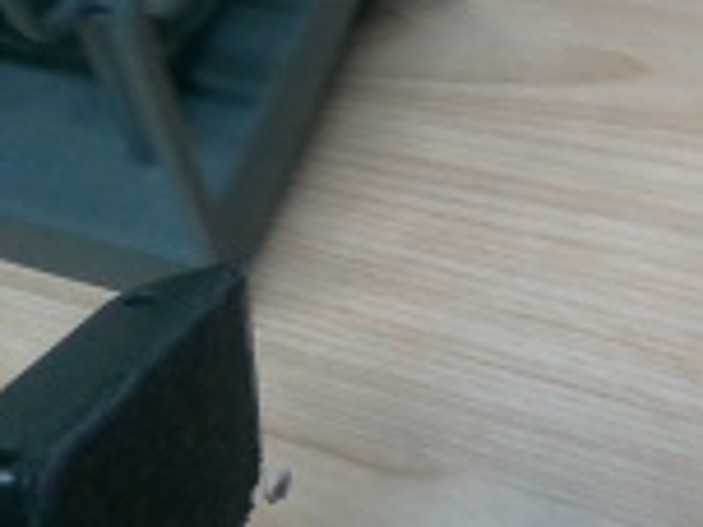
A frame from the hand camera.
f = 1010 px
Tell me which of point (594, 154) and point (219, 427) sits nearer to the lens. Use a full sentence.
Looking at point (594, 154) and point (219, 427), the camera sits closer to point (219, 427).
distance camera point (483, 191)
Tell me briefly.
Point (483, 191) has a depth from the camera of 177 mm.
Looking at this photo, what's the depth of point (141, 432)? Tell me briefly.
The image puts point (141, 432) at a depth of 76 mm.
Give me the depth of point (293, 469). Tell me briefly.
From the lens, point (293, 469) is about 148 mm away.
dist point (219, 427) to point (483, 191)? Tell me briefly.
The straight-line distance between point (219, 427) and point (483, 191) is 99 mm.
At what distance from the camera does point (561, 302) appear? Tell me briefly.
Looking through the camera, point (561, 302) is about 158 mm away.
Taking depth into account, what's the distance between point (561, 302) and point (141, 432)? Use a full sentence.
The vector from point (561, 302) to point (141, 432) has a length of 95 mm.
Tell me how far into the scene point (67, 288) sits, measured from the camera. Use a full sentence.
From where the picture was taken, point (67, 288) is about 180 mm away.
